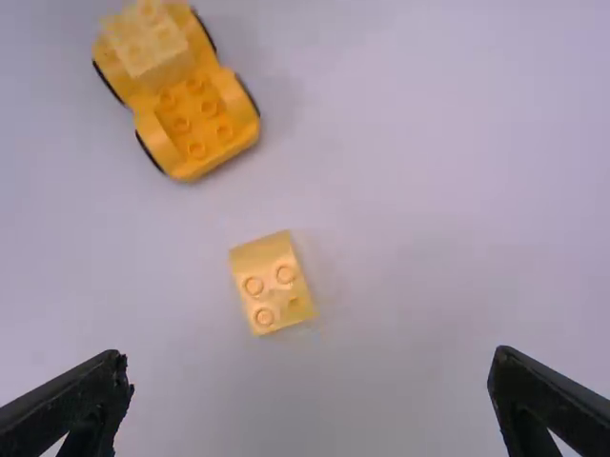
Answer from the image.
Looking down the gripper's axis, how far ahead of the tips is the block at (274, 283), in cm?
7.3

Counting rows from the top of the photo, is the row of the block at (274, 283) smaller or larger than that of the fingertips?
smaller

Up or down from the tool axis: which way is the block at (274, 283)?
down

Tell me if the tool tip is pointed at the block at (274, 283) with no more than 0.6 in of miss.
no

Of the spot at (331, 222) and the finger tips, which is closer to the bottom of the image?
the finger tips

